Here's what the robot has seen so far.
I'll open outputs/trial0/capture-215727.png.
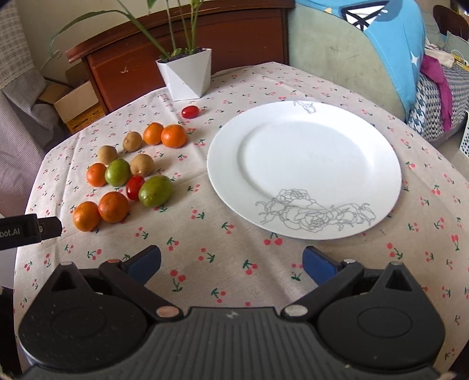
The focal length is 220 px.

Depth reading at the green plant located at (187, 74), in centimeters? 32.4
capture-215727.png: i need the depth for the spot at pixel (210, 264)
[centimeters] 16.1
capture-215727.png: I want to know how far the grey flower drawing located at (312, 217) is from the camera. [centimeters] 16.3
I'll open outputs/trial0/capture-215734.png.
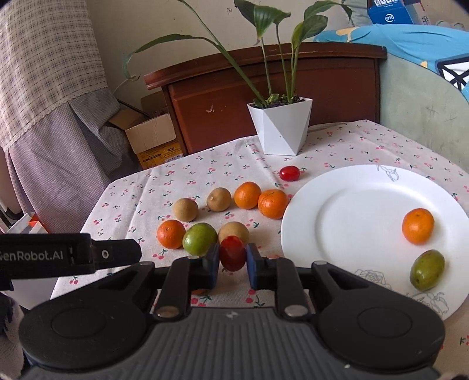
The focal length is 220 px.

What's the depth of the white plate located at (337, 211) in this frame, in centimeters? 20.1
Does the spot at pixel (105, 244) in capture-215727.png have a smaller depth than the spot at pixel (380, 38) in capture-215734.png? Yes
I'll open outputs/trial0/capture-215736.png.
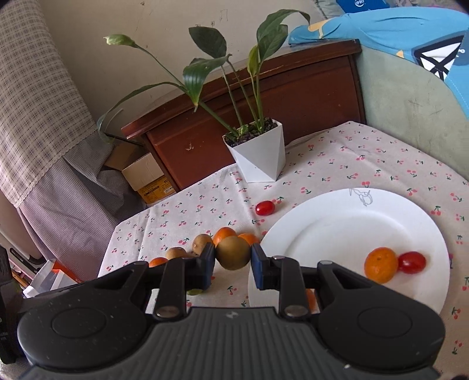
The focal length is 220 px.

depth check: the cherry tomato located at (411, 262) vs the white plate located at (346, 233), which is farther white plate
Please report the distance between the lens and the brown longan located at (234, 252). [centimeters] 12.9
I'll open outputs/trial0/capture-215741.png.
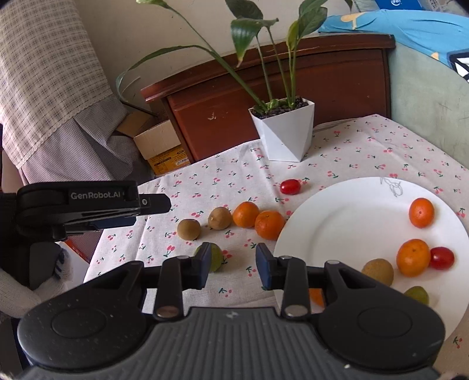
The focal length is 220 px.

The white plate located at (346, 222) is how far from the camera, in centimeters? 20.2
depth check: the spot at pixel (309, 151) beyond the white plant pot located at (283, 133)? Yes
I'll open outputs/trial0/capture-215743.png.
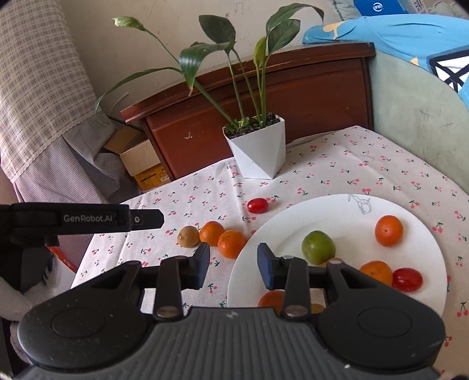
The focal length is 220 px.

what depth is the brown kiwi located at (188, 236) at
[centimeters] 26.0
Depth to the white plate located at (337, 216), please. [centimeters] 21.8
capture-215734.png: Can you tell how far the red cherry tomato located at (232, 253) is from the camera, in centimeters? 12.8
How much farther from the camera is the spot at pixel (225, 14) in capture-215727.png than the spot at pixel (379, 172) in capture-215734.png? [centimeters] 11.4
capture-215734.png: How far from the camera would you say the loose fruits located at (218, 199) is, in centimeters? 24.2
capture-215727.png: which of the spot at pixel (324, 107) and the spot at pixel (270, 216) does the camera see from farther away spot at pixel (324, 107)
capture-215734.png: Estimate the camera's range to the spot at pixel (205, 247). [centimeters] 18.8
